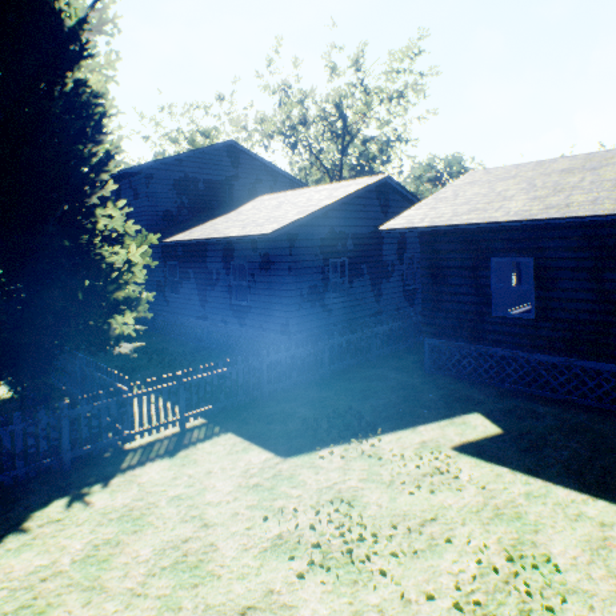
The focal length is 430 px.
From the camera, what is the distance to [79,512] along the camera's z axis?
684 cm

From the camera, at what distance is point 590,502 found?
7.30m

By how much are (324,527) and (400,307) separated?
13.4 meters

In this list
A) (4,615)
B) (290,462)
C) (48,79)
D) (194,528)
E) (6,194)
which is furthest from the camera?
(48,79)

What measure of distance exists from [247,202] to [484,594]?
742 inches

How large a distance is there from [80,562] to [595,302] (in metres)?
11.4

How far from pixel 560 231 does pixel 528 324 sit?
8.15 ft

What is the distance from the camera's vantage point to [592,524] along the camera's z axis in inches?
266

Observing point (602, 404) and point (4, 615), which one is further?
point (602, 404)

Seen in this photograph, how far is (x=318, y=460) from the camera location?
850 cm

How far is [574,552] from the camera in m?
6.20

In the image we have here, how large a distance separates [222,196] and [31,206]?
14428mm

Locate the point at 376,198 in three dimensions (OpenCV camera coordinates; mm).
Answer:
(2725, -4549, 17267)

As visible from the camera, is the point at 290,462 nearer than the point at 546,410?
Yes

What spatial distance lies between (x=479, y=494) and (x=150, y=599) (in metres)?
5.10

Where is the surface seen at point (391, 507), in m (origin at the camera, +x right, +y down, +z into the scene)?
(1.23, 3.01, 7.10)

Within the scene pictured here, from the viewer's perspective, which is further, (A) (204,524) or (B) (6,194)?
(B) (6,194)

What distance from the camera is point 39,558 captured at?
19.2ft

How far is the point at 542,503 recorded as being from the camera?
7.25m

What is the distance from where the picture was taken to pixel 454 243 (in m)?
12.7

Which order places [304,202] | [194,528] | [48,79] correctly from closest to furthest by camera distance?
[194,528] < [48,79] < [304,202]

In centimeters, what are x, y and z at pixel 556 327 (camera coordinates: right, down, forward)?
(609, 39, 1129)

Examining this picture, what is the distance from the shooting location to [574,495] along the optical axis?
747cm
